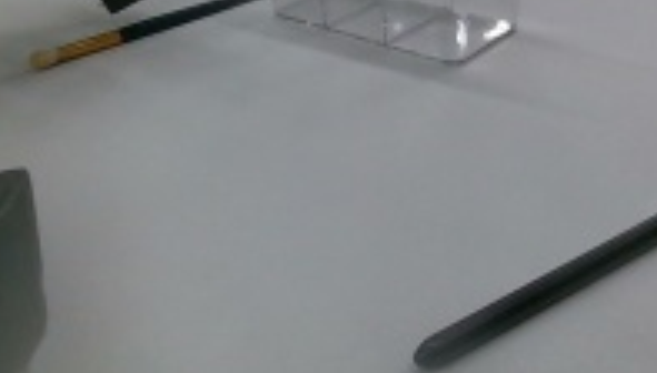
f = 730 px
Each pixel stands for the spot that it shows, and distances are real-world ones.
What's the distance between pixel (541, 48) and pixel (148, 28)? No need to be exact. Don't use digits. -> eight inches
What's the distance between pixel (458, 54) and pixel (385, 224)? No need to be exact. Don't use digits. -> five inches
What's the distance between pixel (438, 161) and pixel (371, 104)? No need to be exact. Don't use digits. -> two inches
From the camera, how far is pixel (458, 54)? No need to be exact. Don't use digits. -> thirteen inches
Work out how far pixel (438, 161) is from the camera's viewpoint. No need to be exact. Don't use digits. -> eleven inches
